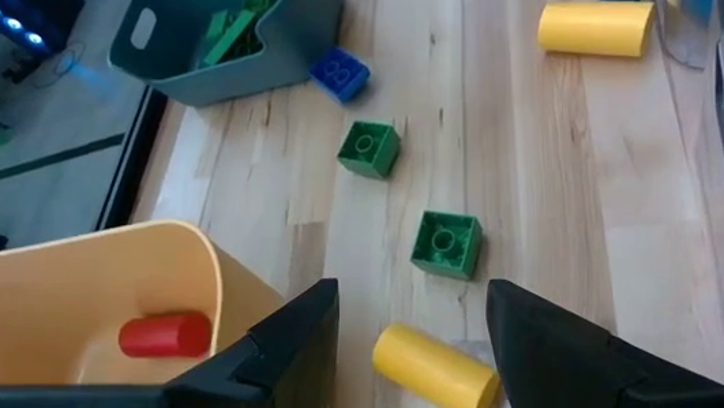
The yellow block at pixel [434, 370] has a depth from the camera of 0.215 m.
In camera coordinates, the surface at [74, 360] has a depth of 0.350 m.
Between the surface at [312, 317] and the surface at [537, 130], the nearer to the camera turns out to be the surface at [312, 317].
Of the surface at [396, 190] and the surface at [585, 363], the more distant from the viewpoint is the surface at [396, 190].
